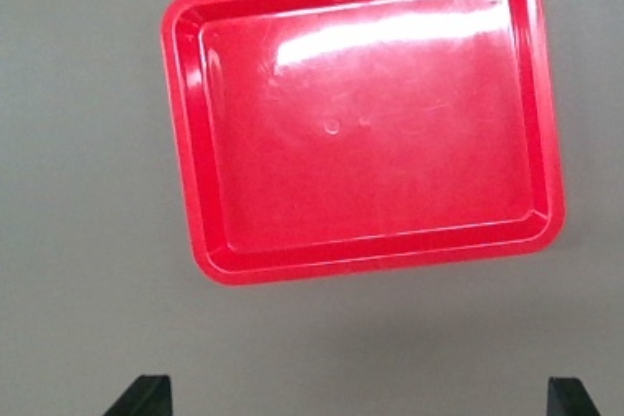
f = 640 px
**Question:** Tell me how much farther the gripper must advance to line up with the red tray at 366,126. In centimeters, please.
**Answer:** Around 41.7 centimeters

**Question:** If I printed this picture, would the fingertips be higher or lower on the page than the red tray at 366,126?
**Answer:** Lower

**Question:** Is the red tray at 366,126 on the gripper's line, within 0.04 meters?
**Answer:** No

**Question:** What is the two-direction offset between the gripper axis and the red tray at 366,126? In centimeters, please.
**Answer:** Left by 2.2 centimeters / up by 4.8 centimeters

